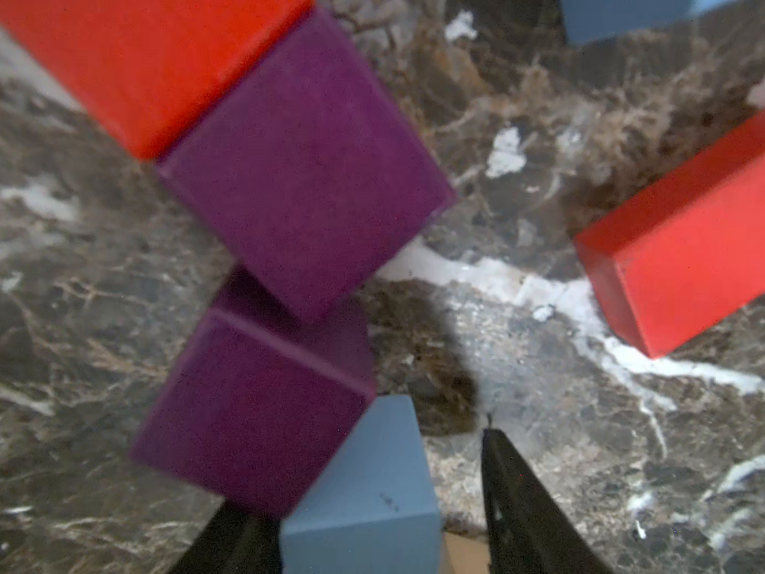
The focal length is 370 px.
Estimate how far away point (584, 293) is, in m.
0.09
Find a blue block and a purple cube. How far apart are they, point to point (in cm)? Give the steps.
Blue block: at (366, 519), depth ≈ 6.6 cm
Purple cube: at (307, 172), depth ≈ 4.8 cm
Difference in the image plane ≈ 5.5 cm
Depth difference = 6.6 − 4.8 = 1.8 cm
Straight-line distance = √(difference in the image plane² + depth difference²) = √(5.5² + 1.8²) = 5.8 cm
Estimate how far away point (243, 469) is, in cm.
6.0
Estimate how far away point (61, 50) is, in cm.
4.1
